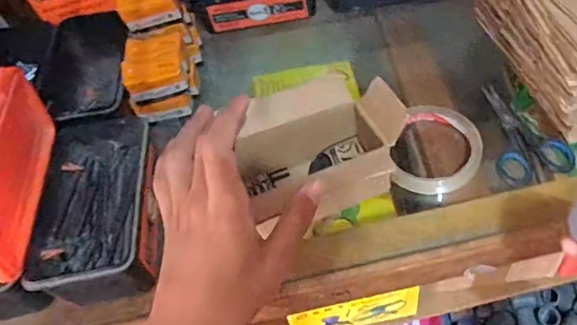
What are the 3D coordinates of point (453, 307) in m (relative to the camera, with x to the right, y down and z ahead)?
(0.220, 0.190, 0.669)

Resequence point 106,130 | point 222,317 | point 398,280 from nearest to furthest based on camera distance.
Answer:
point 222,317 < point 398,280 < point 106,130

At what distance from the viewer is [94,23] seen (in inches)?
23.27

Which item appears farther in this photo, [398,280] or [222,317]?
[398,280]

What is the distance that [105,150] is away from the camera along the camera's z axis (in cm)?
48.3

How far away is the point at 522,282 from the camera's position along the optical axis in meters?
0.65

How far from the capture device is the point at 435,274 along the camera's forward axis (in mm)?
423

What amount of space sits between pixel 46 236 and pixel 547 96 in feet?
1.41

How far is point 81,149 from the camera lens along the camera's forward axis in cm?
47.6

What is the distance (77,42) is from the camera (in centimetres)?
59.0

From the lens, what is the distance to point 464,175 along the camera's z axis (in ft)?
1.46

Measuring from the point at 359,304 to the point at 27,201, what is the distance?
1.156 ft

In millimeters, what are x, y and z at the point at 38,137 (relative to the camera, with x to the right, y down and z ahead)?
(-194, -22, 435)

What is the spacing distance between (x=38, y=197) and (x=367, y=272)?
0.26 meters

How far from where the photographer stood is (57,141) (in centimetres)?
46.4

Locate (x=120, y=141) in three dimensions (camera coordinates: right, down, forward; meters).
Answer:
(-0.148, -0.021, 0.486)

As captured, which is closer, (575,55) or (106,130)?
(575,55)

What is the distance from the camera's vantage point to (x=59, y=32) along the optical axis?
567mm

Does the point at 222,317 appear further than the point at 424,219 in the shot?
No

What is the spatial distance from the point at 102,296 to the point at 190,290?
5.42 inches

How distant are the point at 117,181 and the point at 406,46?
34.1 cm

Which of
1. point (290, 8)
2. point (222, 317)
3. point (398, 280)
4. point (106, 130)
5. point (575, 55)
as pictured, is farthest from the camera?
point (290, 8)

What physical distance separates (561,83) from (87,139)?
1.359 feet
